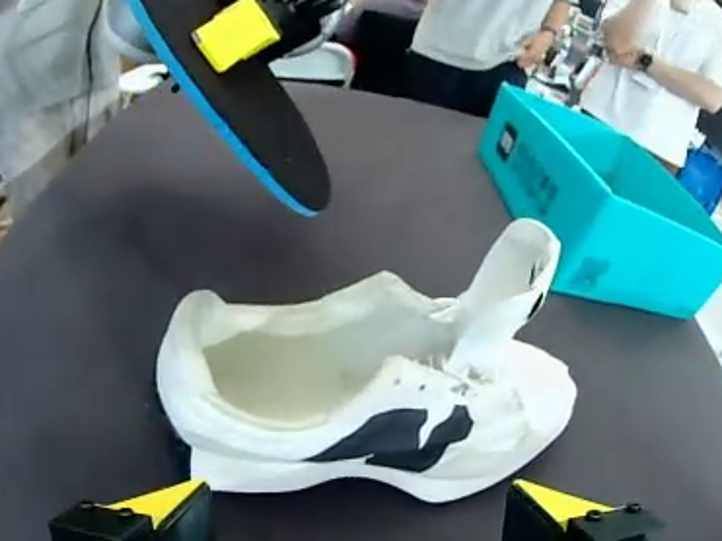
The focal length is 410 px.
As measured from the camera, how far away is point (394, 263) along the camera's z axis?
1.365ft

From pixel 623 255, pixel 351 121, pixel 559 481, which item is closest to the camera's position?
pixel 559 481

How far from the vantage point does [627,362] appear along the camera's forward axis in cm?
38.1

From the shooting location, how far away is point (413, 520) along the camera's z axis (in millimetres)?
228

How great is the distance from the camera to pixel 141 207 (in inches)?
16.38

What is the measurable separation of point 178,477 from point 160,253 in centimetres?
22.3

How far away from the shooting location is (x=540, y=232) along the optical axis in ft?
0.611

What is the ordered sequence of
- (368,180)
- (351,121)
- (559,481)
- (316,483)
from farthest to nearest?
(351,121) → (368,180) → (559,481) → (316,483)

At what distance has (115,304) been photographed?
311 mm

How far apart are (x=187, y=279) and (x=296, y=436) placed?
222 millimetres

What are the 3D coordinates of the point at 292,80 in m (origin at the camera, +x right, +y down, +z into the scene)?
(-0.223, -0.645, 1.263)

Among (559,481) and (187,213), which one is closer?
(559,481)

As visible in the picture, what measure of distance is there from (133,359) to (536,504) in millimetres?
294

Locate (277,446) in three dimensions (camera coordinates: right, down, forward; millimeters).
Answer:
(-42, 85, 184)

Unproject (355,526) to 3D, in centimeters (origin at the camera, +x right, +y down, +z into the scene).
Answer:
(-0.4, 15.8, 21.9)

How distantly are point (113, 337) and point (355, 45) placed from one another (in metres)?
1.539

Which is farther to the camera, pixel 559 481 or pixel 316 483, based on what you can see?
pixel 559 481

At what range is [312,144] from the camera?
0.224 m

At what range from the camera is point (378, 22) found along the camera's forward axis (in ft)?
4.628

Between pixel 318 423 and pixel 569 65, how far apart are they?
4.932 metres

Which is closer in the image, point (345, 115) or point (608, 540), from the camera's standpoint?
point (608, 540)

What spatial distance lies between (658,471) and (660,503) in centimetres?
3.4

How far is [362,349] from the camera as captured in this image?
233mm
